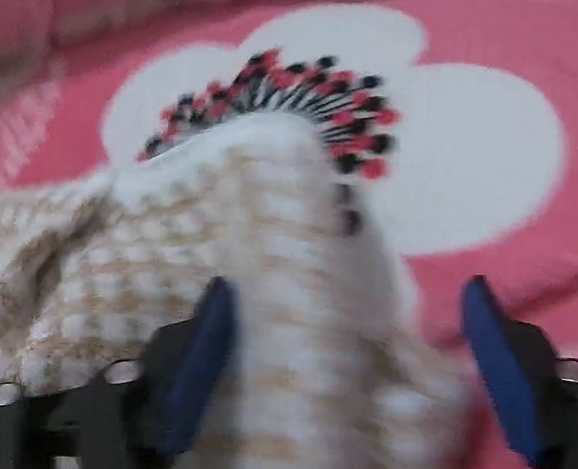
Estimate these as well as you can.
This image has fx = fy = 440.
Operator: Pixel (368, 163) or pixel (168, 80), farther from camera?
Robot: pixel (168, 80)
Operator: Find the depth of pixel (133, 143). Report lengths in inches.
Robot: 9.9
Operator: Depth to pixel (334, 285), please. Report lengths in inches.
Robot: 4.6
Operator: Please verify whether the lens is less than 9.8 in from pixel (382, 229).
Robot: yep
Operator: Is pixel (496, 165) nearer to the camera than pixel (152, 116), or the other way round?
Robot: pixel (496, 165)
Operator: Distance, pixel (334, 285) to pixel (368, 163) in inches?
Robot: 3.5
